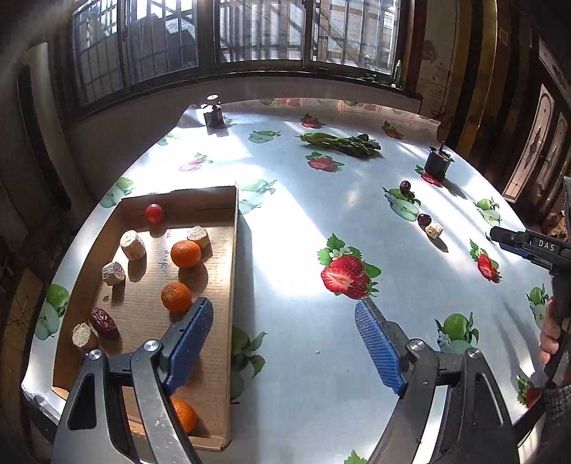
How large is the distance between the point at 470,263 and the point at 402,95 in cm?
130.0

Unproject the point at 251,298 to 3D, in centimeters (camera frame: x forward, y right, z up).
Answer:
(22.1, -3.4, -6.1)

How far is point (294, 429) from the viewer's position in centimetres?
13.4

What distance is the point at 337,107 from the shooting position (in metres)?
0.585

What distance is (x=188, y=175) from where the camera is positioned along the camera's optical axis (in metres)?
0.384

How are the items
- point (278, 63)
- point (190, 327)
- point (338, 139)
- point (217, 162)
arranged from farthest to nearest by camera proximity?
1. point (278, 63)
2. point (338, 139)
3. point (217, 162)
4. point (190, 327)

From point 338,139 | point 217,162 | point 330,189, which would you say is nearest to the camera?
point 330,189

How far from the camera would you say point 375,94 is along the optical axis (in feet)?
3.391

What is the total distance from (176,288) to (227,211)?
146 mm

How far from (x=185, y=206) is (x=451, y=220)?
1.490 feet

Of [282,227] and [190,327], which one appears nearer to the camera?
[190,327]

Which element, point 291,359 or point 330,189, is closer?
point 291,359

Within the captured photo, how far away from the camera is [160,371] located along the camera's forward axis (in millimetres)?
61

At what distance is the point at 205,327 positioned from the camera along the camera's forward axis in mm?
100

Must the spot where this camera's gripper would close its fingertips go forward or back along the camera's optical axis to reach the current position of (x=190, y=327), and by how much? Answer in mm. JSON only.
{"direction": "back", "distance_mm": 44}

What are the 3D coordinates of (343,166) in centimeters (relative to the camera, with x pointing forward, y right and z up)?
(41.0, 11.8, 14.7)

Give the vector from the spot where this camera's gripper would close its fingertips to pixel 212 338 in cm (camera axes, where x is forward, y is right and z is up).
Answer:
(5.6, -6.8, -5.8)

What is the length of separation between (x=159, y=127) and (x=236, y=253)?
1.404 meters

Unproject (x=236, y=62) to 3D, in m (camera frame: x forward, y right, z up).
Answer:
(1.002, -0.295, 1.101)

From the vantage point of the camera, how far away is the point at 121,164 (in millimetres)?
1293

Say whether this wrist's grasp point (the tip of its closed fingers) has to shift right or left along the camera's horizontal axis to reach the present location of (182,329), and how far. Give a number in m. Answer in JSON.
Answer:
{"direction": "left", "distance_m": 0.044}

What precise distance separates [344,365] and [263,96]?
132.5 cm

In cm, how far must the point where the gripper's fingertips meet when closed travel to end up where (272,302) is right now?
9.4

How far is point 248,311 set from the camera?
0.211m

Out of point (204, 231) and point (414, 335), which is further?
point (204, 231)

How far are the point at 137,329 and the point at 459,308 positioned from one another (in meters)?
0.381

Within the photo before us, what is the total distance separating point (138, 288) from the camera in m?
0.215
